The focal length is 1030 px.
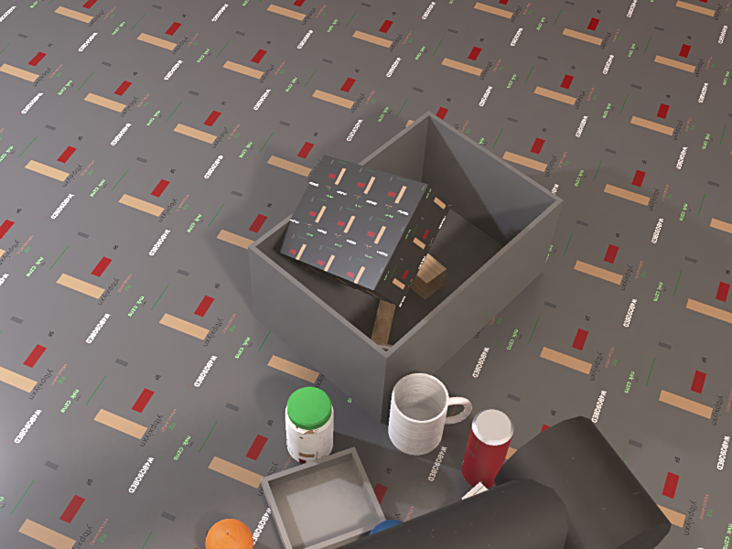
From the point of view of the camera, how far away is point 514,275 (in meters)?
1.53

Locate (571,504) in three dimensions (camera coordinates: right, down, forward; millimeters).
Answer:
(172, 193, 865)

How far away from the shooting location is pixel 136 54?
74.92 inches

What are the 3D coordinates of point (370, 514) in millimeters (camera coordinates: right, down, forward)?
(5, 319, 1369)

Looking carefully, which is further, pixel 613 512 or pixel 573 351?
pixel 573 351

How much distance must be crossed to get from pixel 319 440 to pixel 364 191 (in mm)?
337

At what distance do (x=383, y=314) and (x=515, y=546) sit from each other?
71.6 cm

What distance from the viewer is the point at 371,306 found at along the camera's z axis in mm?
1573

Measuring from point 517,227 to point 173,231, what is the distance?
1.793ft

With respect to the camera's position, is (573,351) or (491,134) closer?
(573,351)

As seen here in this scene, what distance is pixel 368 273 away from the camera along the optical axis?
1.33 m

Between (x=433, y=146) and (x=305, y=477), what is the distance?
56.3cm

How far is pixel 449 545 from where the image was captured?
2.725ft

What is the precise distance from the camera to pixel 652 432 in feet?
4.80

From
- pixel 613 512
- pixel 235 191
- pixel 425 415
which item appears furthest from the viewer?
pixel 235 191

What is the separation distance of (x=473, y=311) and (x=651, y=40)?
0.81 metres

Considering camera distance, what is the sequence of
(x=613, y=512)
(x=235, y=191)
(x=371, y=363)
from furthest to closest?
1. (x=235, y=191)
2. (x=371, y=363)
3. (x=613, y=512)

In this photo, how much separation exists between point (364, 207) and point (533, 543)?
2.063ft

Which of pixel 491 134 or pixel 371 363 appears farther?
pixel 491 134

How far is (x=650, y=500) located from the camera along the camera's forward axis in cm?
88.2

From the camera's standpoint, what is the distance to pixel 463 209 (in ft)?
5.49

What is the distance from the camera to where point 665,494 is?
1.41 m

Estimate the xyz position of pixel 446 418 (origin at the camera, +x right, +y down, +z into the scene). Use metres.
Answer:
(0.111, 0.200, 1.433)
